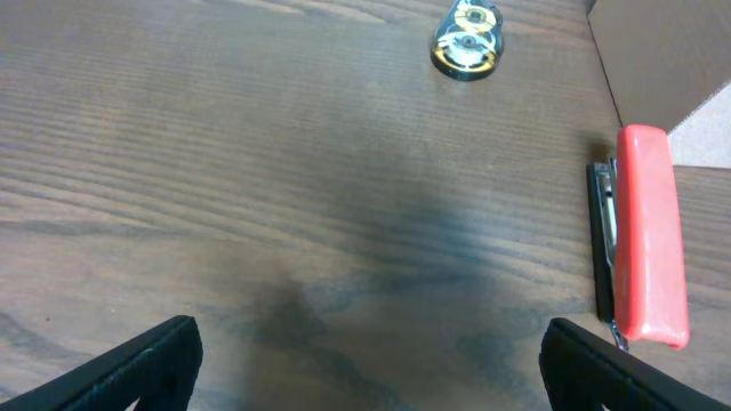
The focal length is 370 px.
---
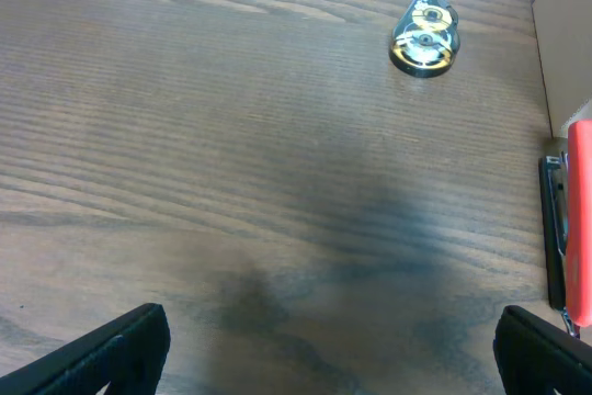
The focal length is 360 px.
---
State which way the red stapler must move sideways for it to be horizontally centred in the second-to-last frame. left
